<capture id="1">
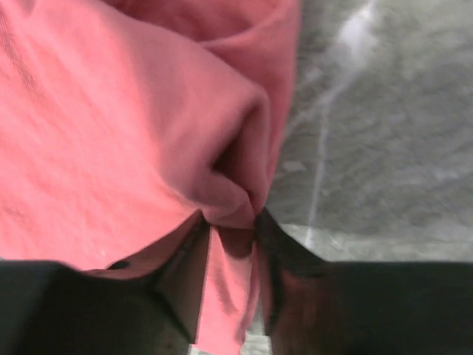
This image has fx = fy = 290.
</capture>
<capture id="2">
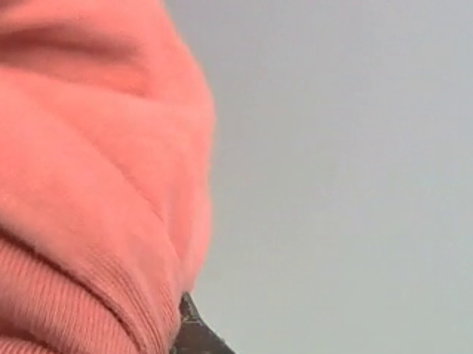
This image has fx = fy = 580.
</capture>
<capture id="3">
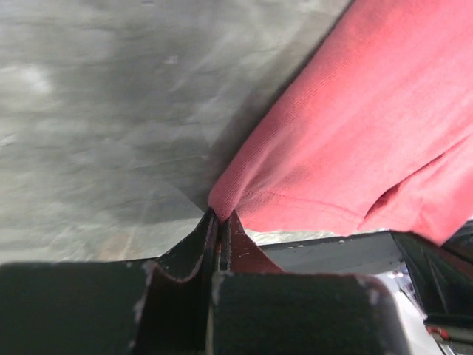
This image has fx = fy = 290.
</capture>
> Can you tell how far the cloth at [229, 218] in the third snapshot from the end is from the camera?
approx. 12.7 cm
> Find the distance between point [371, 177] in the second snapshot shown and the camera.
approx. 33.3 cm
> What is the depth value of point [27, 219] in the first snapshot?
approx. 17.4 cm
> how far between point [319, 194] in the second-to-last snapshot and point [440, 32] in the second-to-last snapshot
approx. 11.2 cm
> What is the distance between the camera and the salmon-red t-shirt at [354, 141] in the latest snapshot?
approx. 14.1 cm
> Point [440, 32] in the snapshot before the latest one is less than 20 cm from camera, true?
nope
